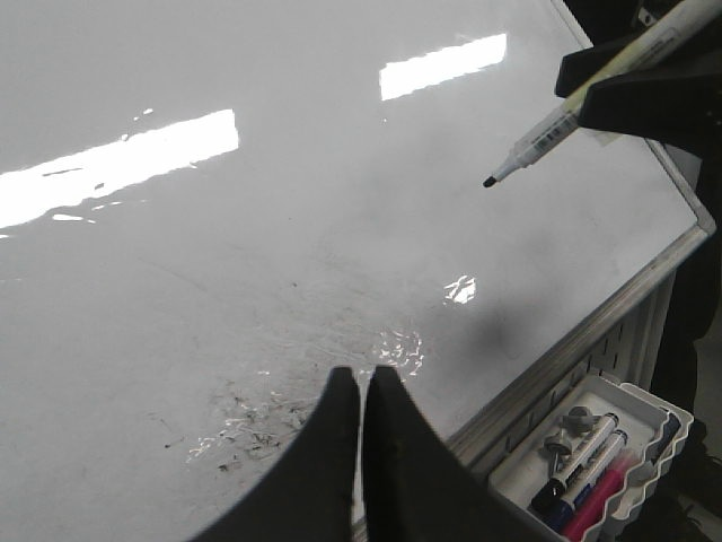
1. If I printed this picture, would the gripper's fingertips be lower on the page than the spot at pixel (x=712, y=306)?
Yes
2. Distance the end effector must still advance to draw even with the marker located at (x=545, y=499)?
27.4 centimeters
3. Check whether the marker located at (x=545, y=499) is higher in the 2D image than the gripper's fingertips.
No
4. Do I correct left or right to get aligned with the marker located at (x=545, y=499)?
Right
